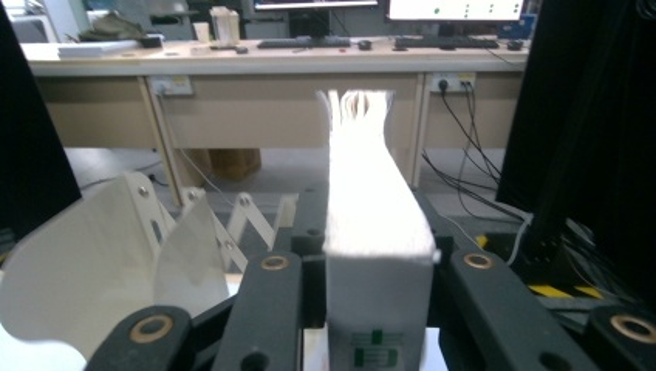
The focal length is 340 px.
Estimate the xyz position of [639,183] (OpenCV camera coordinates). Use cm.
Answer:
(96.7, -0.9, 103.5)

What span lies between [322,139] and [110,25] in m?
1.202

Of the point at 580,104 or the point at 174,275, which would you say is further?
the point at 580,104

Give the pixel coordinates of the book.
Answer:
[376,215]

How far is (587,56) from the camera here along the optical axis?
1035mm

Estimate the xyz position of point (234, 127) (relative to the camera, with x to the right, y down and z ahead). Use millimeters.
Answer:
(-432, -272, 1557)

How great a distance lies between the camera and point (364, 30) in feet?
6.298

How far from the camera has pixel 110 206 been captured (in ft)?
0.945

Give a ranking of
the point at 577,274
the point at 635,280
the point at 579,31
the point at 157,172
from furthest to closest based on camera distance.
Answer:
the point at 157,172, the point at 577,274, the point at 635,280, the point at 579,31

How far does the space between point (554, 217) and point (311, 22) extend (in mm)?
1475

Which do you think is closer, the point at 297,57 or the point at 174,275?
the point at 174,275

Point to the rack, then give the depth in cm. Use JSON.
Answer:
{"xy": [232, 221], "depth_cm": 31.7}

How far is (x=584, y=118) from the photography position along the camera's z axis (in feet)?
3.413

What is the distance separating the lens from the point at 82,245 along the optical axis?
26.0 centimetres

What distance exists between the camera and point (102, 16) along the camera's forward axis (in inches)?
66.10

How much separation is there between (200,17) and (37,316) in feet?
16.590

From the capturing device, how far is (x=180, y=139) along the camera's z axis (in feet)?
5.281

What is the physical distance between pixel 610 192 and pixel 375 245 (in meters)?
1.407

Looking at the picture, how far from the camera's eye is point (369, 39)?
1.752 meters
